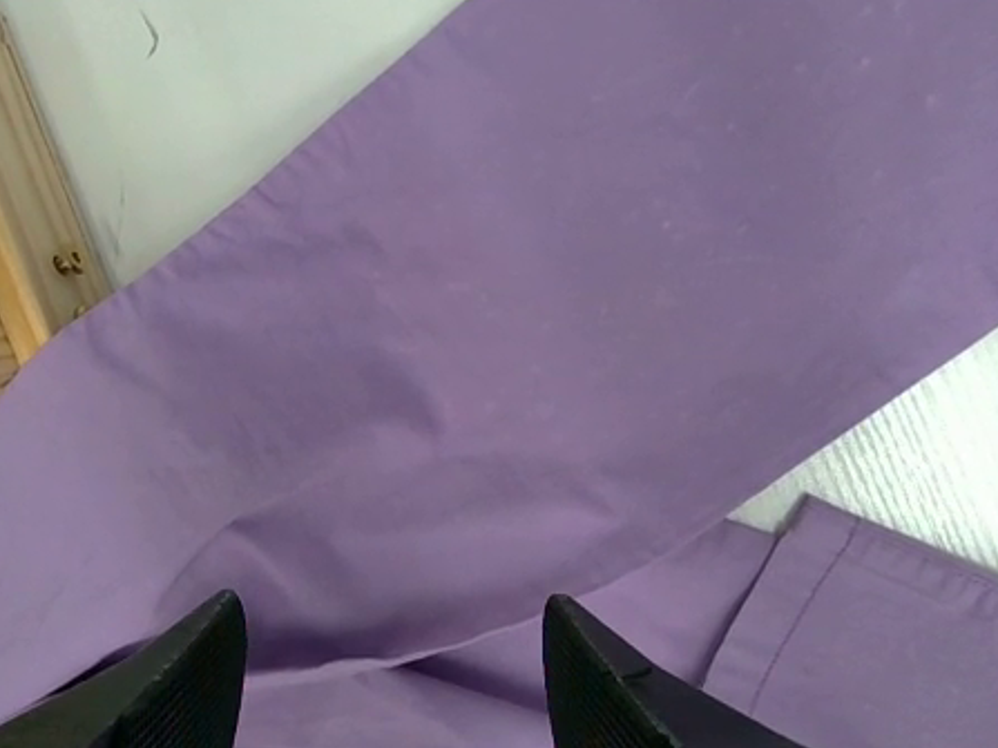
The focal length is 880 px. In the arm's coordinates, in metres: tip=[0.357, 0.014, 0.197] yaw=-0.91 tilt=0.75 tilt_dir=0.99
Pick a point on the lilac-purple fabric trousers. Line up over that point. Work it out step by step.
Lilac-purple fabric trousers: pixel (657, 222)
Going straight down, the gripper lands at: (537, 470)
Gap right in the picture ≈ 0.037 m
Gap up in the picture ≈ 0.085 m
Picture right, in the arm's axes = (cos(yaw), sin(yaw)) = (cos(-0.91), sin(-0.91)) = (0.614, -0.790)
Picture up, in the arm's axes = (-sin(yaw), cos(yaw)) = (0.790, 0.614)
Move = gap right * picture right + gap up * picture up = 0.037 * (0.614, -0.790) + 0.085 * (0.790, 0.614) = (0.090, 0.023) m
Goal = tip + move = (0.357, 0.014) + (0.090, 0.023) = (0.447, 0.037) m
Distance to move = sqrt(0.090^2 + 0.023^2) = 0.093 m
Lined up before moving (within 0.02 m)? 0.093 >= 0.02, so no
